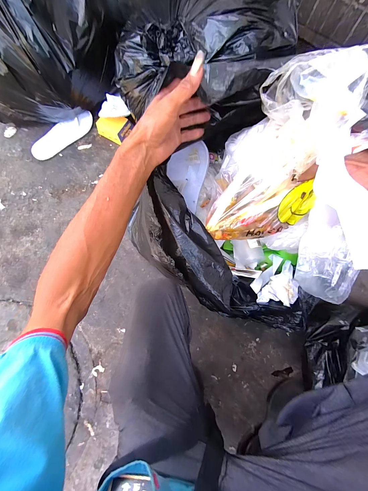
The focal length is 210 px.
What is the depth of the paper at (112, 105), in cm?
71.7
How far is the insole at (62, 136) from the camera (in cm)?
79.0
